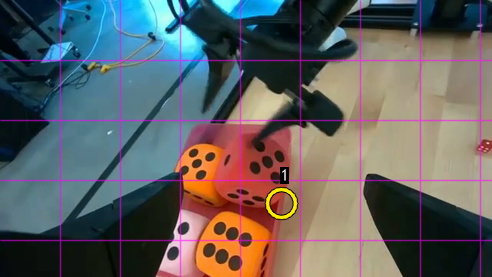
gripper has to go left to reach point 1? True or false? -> false
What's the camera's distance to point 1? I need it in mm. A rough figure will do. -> 384 millimetres
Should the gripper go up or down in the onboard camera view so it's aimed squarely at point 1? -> down
